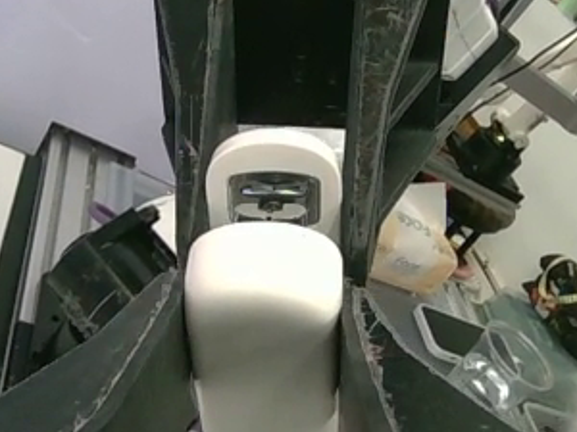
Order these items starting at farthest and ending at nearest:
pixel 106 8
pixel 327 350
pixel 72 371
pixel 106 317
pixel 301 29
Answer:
pixel 106 8 > pixel 106 317 > pixel 301 29 > pixel 327 350 > pixel 72 371

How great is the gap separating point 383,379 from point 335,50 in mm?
137

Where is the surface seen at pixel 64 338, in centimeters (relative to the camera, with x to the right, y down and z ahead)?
(-15.0, 8.2, 50.5)

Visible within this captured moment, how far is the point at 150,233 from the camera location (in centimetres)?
47.7

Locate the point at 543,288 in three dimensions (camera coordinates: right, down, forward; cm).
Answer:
(85.9, 24.6, 254.6)

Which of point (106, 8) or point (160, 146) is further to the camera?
point (160, 146)

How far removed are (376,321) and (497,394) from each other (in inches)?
27.78

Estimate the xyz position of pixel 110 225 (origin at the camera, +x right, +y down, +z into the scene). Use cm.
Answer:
(-11.1, 0.6, 47.2)

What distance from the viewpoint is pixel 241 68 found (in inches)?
8.67

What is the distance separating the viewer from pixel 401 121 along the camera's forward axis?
0.705 ft

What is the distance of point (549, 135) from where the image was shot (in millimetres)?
2853

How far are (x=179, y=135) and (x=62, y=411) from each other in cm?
10.0

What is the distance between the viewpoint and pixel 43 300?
58.6cm

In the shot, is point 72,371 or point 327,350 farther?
point 327,350

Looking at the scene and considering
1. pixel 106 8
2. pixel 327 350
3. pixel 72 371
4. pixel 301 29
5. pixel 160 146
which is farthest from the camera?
pixel 160 146

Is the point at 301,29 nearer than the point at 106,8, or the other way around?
the point at 301,29

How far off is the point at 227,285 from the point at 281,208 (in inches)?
1.56

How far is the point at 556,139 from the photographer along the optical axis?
2812mm

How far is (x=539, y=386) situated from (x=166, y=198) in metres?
0.456

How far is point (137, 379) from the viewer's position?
0.300 ft

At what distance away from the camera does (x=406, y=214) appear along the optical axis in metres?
0.898

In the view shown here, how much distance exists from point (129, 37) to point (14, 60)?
0.358 ft

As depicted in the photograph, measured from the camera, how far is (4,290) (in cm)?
57.8
